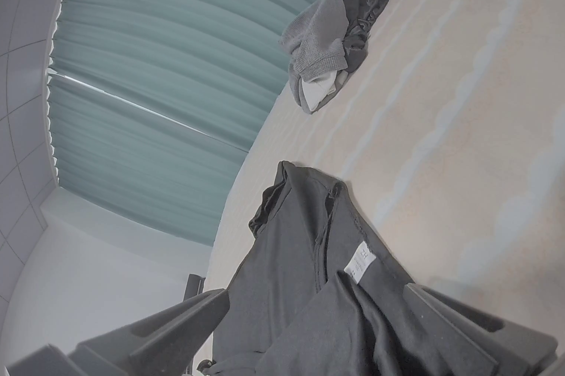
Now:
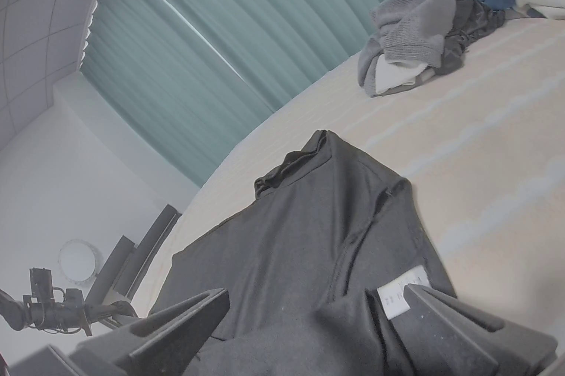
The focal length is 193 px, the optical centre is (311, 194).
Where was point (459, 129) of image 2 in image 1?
[370, 120]
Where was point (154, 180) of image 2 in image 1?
[168, 257]
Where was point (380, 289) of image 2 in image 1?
[346, 268]
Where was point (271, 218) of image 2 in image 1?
[270, 248]
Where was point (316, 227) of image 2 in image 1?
[298, 241]
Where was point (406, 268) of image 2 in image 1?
[356, 246]
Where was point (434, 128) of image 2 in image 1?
[354, 127]
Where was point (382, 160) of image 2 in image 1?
[326, 169]
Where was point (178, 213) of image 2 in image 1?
[202, 278]
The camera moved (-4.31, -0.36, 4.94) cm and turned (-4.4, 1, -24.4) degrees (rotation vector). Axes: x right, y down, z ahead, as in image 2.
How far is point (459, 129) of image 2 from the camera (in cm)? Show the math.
Same point in image 1: (370, 120)
Lens distortion: too large to triangulate
Depth: about 14.6 cm
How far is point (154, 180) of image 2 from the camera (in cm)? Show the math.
Same point in image 1: (168, 257)
Lens distortion: too large to triangulate
Depth: about 198.8 cm
